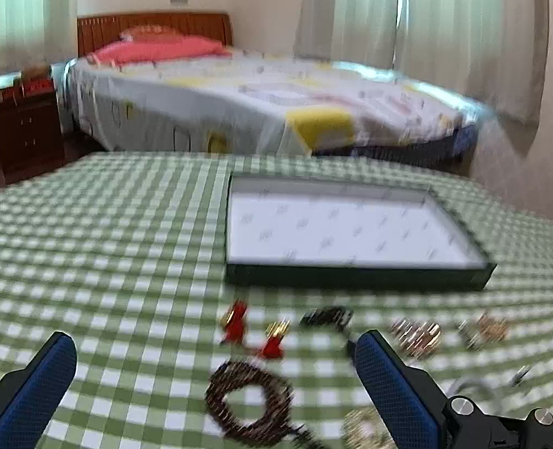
**Question:** What's the distance to the spot at pixel (436, 249) from the camera position (m)?
**Answer:** 0.430 m

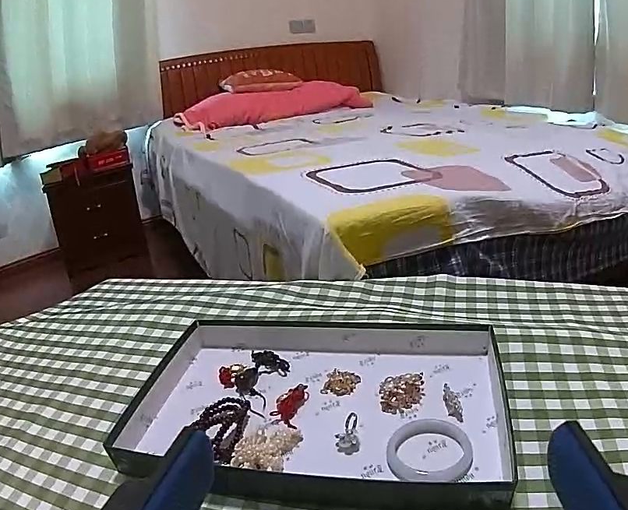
**Question:** What's the distance to the spot at pixel (595, 117) from the camera position (m)?
**Answer:** 1.602 m

